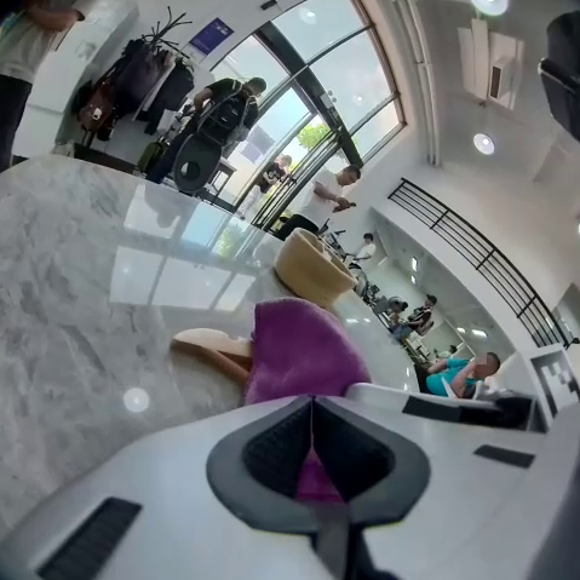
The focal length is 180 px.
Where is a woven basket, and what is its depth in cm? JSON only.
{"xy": [316, 279], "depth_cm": 33.0}
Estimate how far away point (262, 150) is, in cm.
251.2
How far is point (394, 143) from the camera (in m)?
3.349
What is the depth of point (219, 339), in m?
0.143
